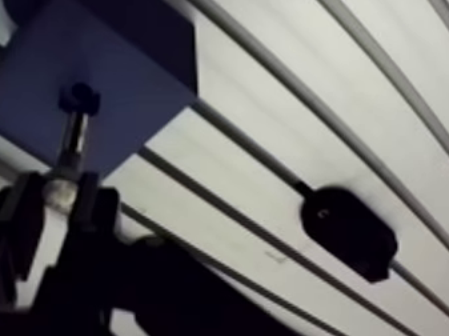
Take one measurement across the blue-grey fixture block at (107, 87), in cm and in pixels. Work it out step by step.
Actual size ≈ 7.6 cm
Opposite edges: (24, 23), (160, 128)
Size in the image = √((160 − 24)² + (128 − 23)²) = 172 px
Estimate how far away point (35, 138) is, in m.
0.236
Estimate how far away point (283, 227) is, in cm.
37.1
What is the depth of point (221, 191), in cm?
35.0
